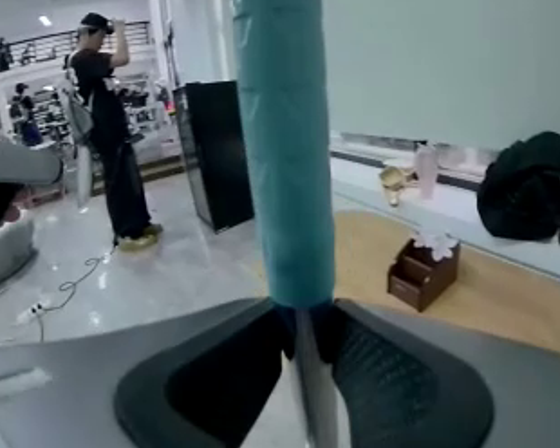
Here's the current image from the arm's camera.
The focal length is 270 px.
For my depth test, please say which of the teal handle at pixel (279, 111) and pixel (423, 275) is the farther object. Pixel (423, 275) is more distant.
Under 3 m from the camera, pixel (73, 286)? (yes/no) Yes
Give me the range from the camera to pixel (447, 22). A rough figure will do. I'd estimate 0.8 m.
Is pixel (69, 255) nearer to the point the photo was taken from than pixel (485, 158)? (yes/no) No
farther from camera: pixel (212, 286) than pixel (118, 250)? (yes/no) No
